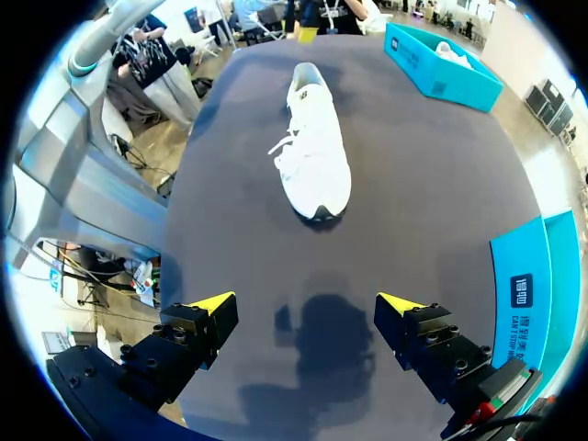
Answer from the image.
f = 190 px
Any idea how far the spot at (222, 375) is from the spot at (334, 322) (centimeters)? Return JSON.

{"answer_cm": 21.5}

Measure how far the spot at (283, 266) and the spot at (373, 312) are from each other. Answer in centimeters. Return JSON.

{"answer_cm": 14.8}

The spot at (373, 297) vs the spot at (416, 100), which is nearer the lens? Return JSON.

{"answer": "spot at (373, 297)"}

